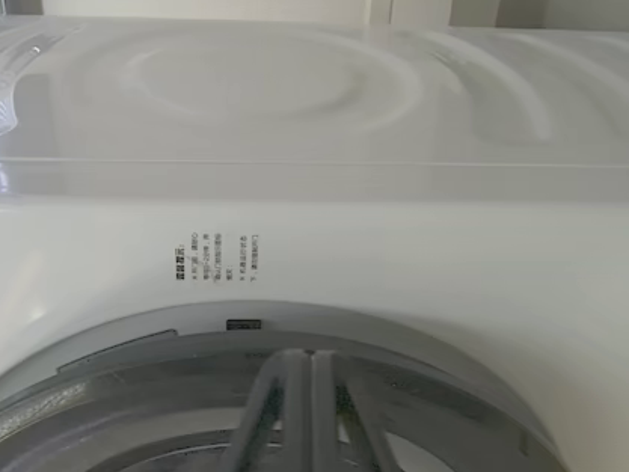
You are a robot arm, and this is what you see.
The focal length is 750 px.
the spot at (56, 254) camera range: 38.5 centimetres
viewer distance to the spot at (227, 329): 39.8 centimetres
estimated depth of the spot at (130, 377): 37.6 centimetres
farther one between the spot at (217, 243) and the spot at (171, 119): the spot at (171, 119)
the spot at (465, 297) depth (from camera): 41.6 centimetres
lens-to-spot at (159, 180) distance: 39.5 centimetres
